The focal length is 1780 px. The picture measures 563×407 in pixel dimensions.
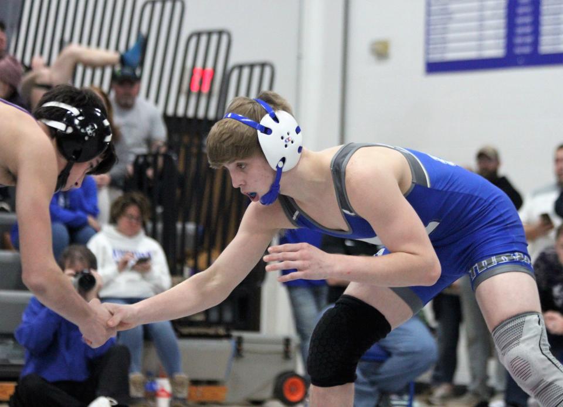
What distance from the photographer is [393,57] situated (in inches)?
640

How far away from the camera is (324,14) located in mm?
16812

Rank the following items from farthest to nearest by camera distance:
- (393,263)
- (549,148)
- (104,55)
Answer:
(549,148) > (104,55) > (393,263)

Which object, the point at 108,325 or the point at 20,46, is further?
the point at 20,46

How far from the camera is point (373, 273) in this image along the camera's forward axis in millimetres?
4996

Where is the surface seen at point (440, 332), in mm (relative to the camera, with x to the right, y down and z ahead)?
(1094, 887, 12266)

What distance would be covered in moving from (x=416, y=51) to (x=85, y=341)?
1035 centimetres

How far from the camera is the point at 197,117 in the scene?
1619 cm

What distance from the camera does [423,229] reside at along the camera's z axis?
5203mm

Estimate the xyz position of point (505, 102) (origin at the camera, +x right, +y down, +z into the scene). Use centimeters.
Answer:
(191, -85, 1512)

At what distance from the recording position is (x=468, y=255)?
231 inches

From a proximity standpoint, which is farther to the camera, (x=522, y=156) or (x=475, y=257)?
(x=522, y=156)

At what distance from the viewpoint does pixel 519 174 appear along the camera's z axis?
48.8 ft

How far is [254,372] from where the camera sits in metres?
11.8

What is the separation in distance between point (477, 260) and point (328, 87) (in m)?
11.2

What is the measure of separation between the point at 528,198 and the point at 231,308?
2.19 m

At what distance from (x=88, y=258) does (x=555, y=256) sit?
266cm

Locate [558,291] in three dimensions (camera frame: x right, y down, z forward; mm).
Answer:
(1505, 476, 9664)

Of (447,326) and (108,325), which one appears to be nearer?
(108,325)

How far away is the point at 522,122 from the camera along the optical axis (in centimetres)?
1494

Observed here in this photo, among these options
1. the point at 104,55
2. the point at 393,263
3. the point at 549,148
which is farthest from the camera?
the point at 549,148

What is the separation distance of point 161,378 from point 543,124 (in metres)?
5.69

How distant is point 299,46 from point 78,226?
6912mm
